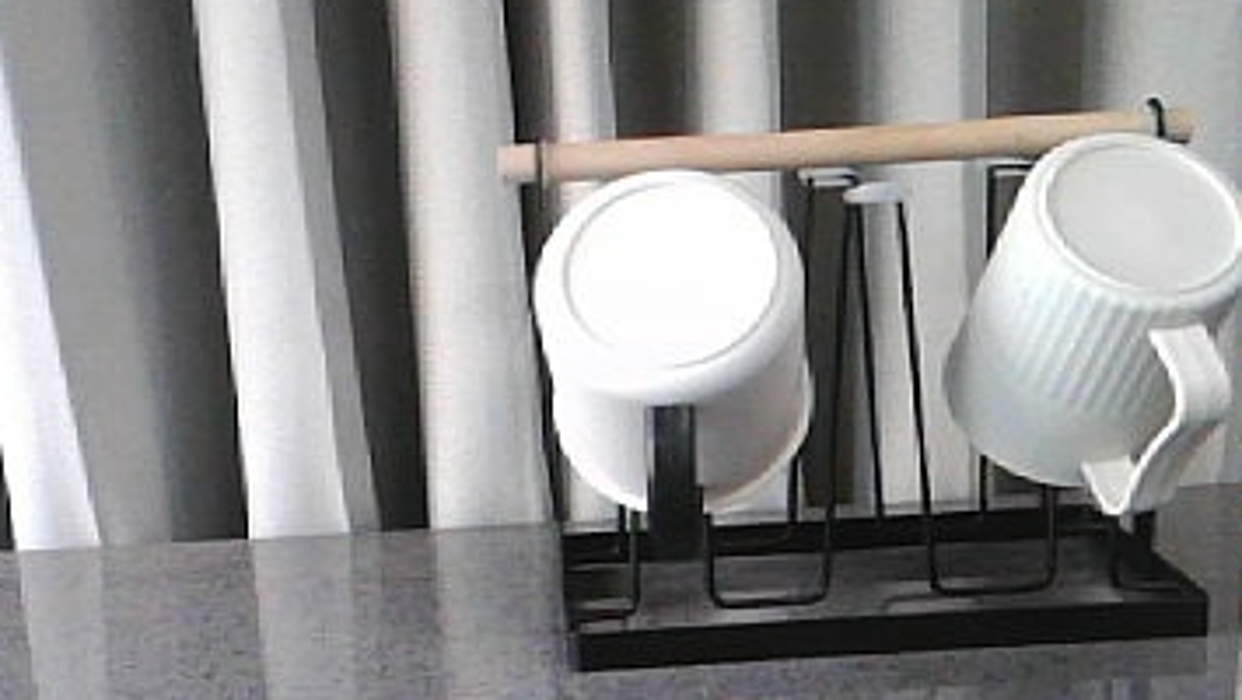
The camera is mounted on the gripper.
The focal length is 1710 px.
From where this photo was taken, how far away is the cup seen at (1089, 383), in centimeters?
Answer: 55.3 cm.
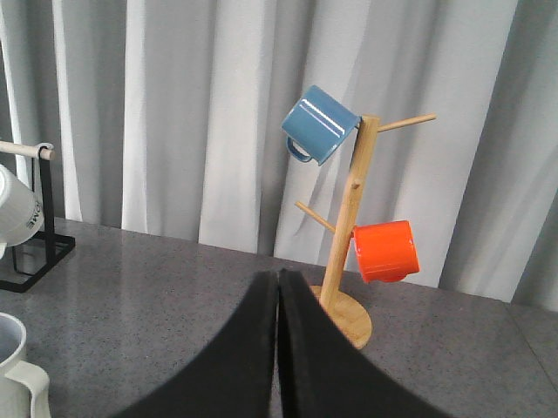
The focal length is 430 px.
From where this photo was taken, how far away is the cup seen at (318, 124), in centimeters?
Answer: 47.4 cm.
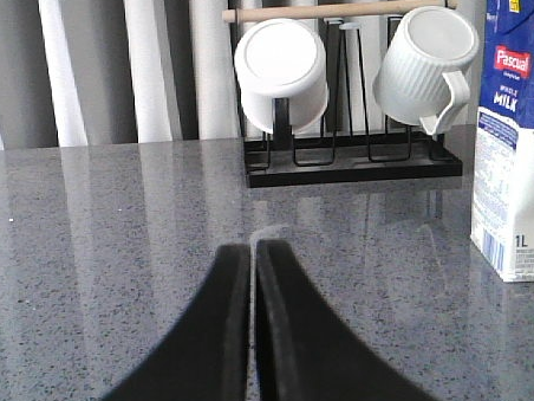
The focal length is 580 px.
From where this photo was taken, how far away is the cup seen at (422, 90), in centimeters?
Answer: 55.3 cm.
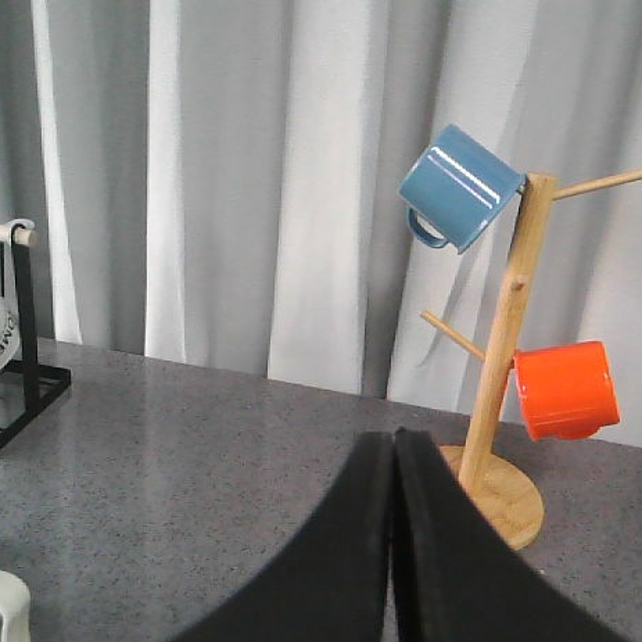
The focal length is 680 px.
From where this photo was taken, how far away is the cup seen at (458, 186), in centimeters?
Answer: 47.1 cm.
